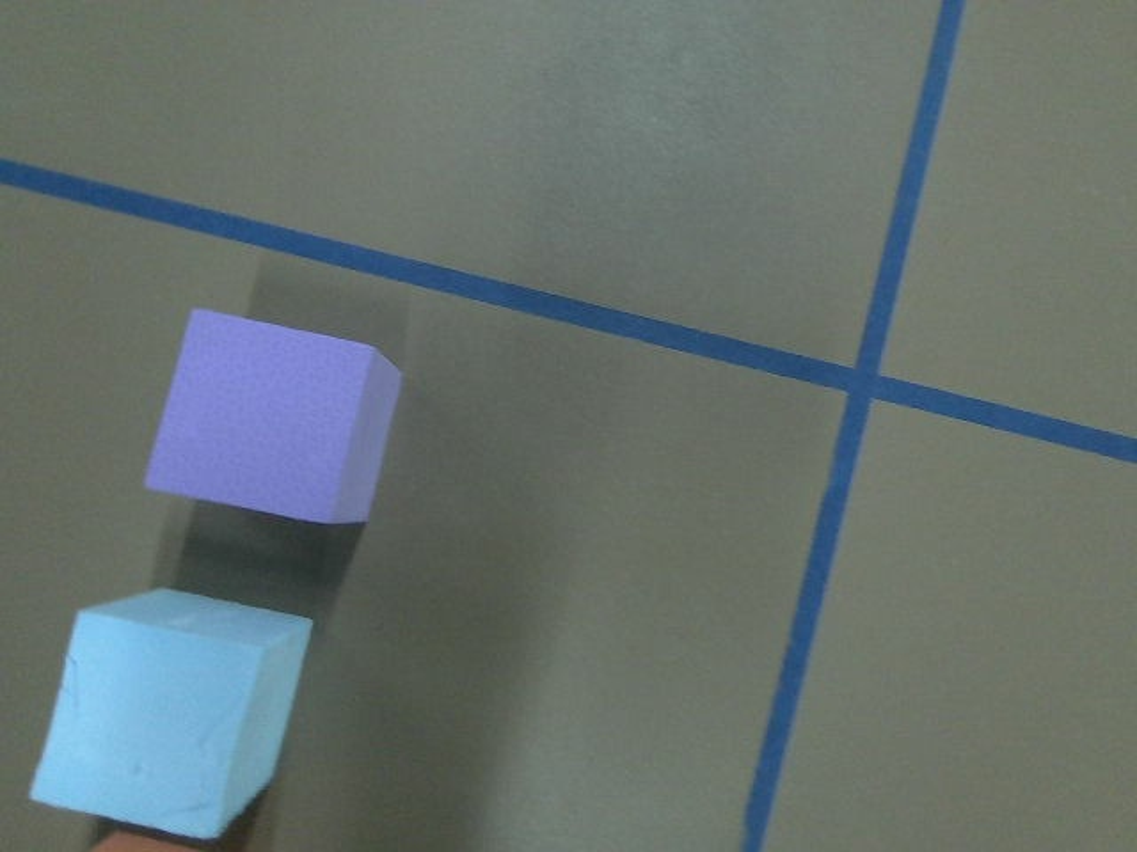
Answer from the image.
Operator: Suppose the blue block at (x=171, y=709) moved straight down the image without any sideways drift. Would it end up in the left half of the frame?
Robot: yes
Operator: To get the blue block at (x=171, y=709) more centred, should the arm rotate the camera a bit right?
Robot: no
Operator: If y grows downward from the top of the photo, does the blue block at (x=171, y=709) have a smaller y than the purple block at (x=274, y=416)?
Robot: no
